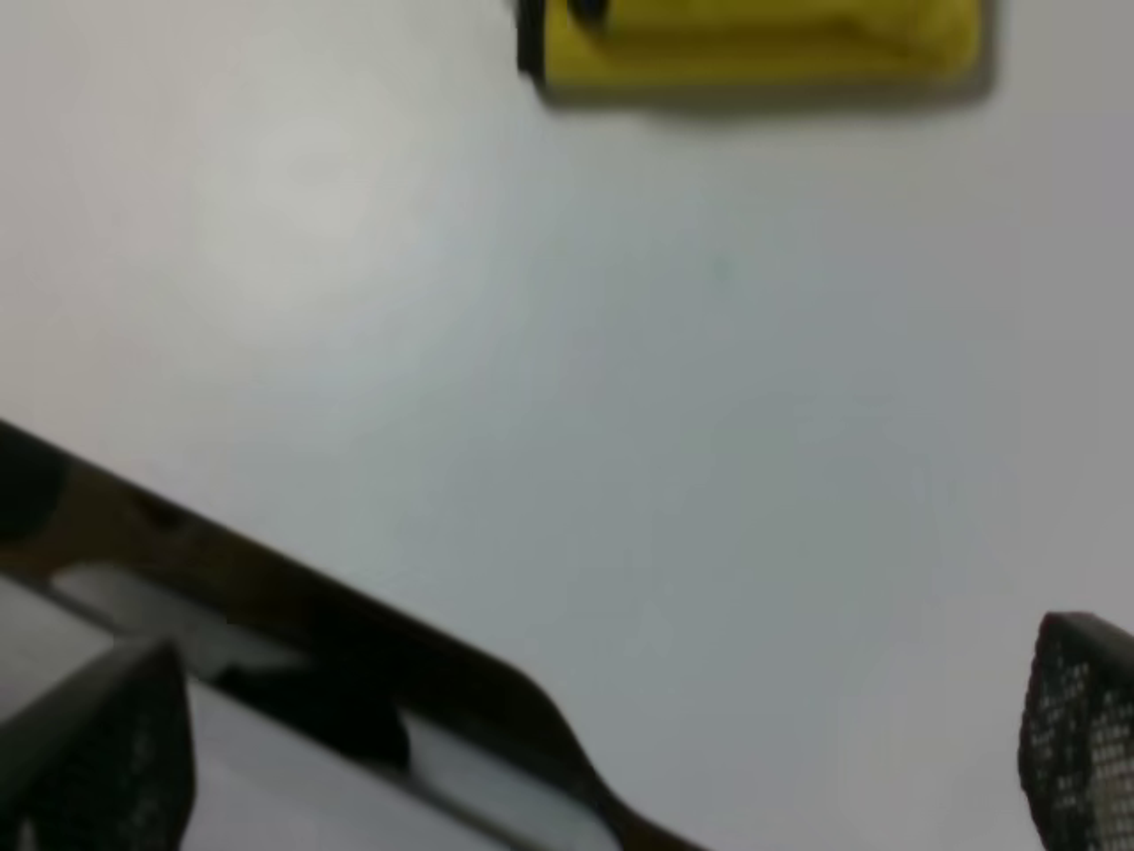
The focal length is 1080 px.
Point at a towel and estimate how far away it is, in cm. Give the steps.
Pixel: (762, 39)
Edges: (520, 44), (978, 44)
Span in pixels = 978 − 520 = 458 px
Real span ≈ 15.9 cm
Depth = focal length × real span / span in pixels = 1080 × 15.9 / 458 = 37.5 cm
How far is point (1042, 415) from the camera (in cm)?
36.0
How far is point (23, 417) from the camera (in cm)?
41.2
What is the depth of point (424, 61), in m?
0.411
